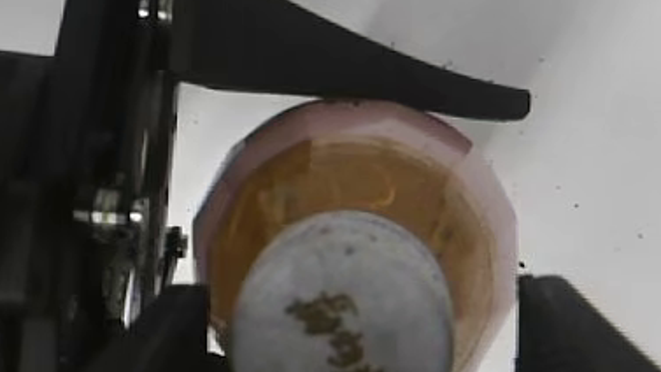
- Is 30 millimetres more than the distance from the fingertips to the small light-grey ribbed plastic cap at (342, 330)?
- Yes
